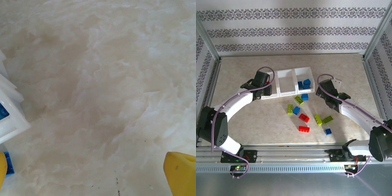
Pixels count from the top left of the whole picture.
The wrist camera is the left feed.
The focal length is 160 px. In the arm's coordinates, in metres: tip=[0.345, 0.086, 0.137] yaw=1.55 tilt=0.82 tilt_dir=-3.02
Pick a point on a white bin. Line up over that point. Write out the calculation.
White bin: pixel (3, 86)
Spot straight below the gripper: (99, 159)
Offset right in the picture ≈ -0.107 m
Offset up in the picture ≈ 0.082 m
Picture right, in the arm's axes = (cos(yaw), sin(yaw)) = (cos(1.55), sin(1.55)) = (0.021, 1.000)
Picture up, in the arm's axes = (-sin(yaw), cos(yaw)) = (-1.000, 0.021)
Move = offset right * picture right + offset up * picture up = -0.107 * (0.021, 1.000) + 0.082 * (-1.000, 0.021) = (-0.084, -0.105) m
New position = tip + move = (0.345, 0.086) + (-0.084, -0.105) = (0.261, -0.019) m
Length of the move = sqrt((-0.084)^2 + (-0.105)^2) = 0.134 m
Lined up to begin with (within 0.02 m)? 0.134 >= 0.02, so no
